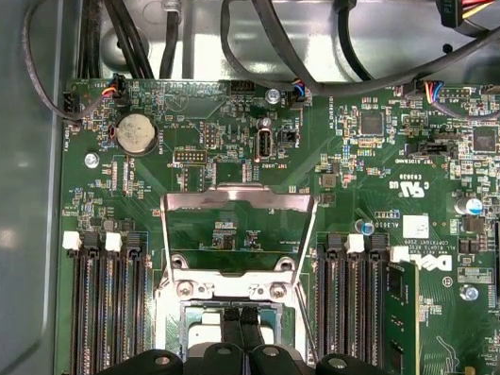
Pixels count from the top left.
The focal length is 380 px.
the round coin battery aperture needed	2.0 centimeters
